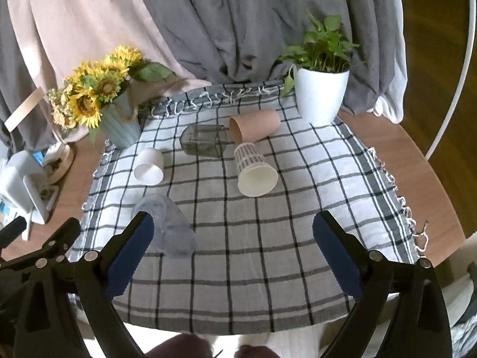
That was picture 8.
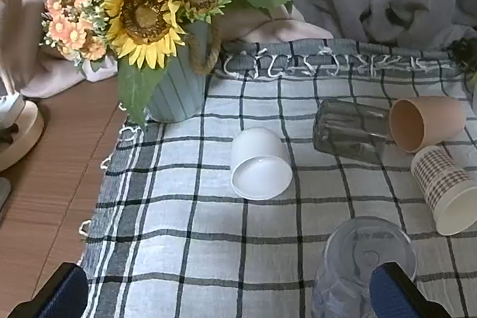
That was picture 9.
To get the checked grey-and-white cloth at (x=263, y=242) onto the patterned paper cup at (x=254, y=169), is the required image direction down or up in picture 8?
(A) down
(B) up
B
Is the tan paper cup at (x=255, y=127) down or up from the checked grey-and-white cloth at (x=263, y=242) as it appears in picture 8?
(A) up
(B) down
A
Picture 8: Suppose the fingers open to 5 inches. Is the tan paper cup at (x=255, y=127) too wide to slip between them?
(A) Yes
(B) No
B
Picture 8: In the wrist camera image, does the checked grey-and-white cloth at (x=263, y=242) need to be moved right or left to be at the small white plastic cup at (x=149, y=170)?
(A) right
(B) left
B
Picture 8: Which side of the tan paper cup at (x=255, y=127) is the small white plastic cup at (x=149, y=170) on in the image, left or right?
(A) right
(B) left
B
